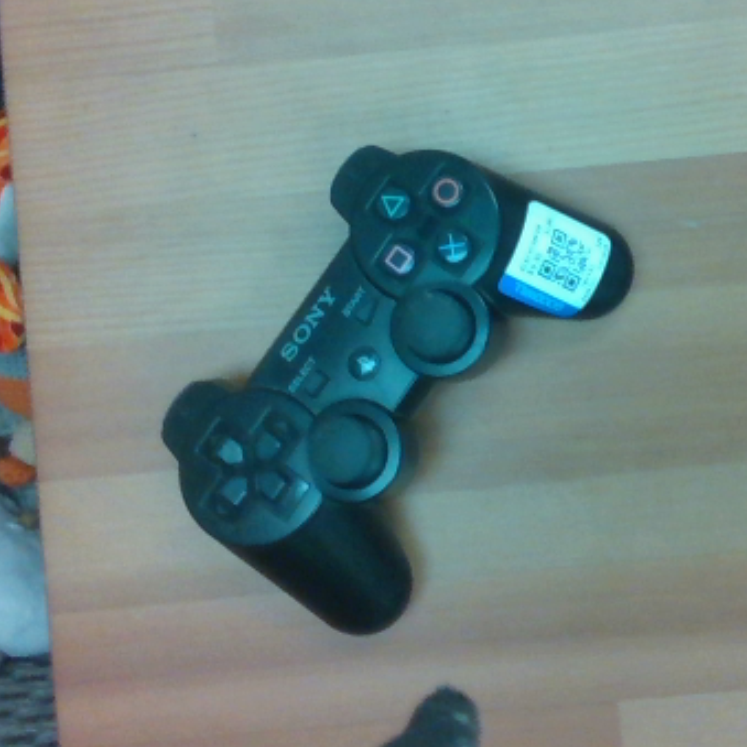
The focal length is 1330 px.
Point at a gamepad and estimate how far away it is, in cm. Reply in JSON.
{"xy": [452, 247], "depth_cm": 38.9}
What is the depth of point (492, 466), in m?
0.42
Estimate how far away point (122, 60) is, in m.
0.44
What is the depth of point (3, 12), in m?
0.44
